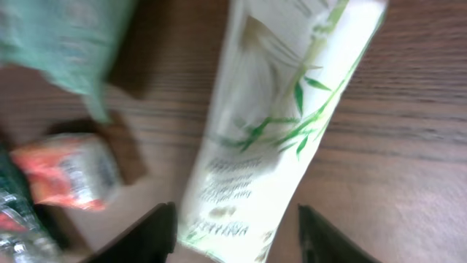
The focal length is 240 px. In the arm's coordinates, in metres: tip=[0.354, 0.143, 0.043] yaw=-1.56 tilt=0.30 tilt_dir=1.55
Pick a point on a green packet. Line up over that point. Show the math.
Green packet: pixel (62, 33)
Where the gripper would land: (258, 155)
Offset right in the image: about -0.088 m
Offset up in the image: about 0.067 m
Image right, in the arm's axes = (cos(yaw), sin(yaw)) = (cos(-1.56), sin(-1.56)) = (0.011, -1.000)
Image up, in the arm's axes = (-sin(yaw), cos(yaw)) = (1.000, 0.011)
Move = offset right * image right + offset up * image up = -0.088 * (0.011, -1.000) + 0.067 * (1.000, 0.011) = (0.066, 0.089) m
Target = tip + move = (0.354, 0.143) + (0.066, 0.089) = (0.420, 0.232) m
Distance to move = sqrt(0.066^2 + 0.089^2) = 0.111 m
Already lined up (within 0.02 m)? 0.111 >= 0.02, so no
